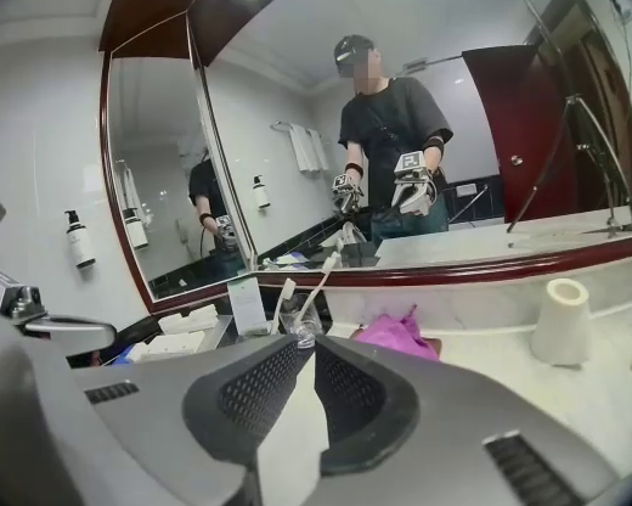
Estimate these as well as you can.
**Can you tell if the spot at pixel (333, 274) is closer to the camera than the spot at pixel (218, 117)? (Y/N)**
Y.

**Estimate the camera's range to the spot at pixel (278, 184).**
42 in.

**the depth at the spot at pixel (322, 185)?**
60 in.

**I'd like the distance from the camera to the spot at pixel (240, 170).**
33 in.

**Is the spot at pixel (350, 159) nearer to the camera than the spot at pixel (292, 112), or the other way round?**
The spot at pixel (350, 159).

